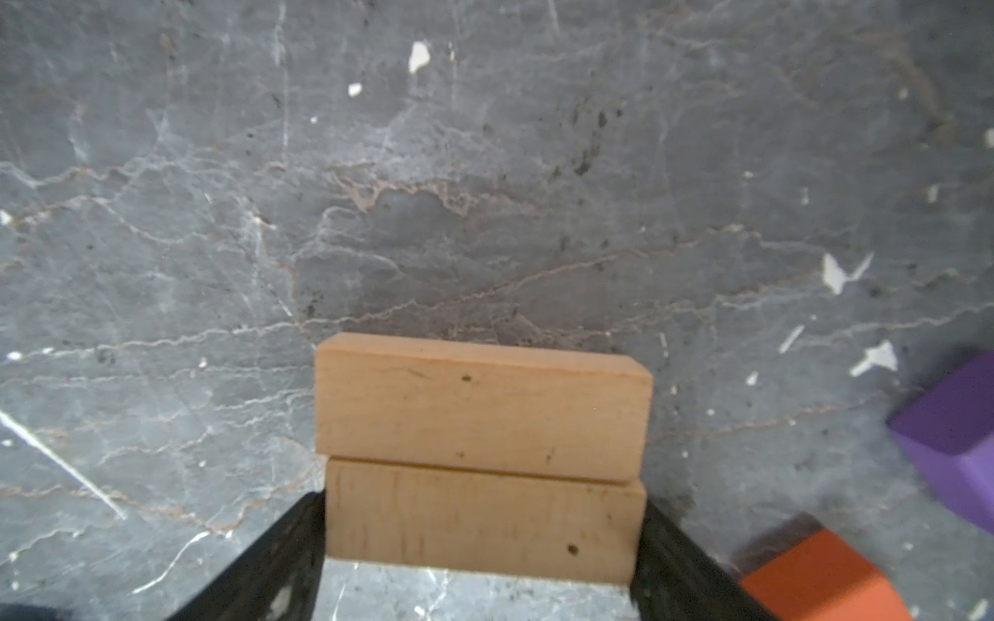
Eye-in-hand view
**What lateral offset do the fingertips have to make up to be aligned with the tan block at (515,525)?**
Estimate: 10 millimetres right.

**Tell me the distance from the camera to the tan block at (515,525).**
It's about 81 millimetres away.

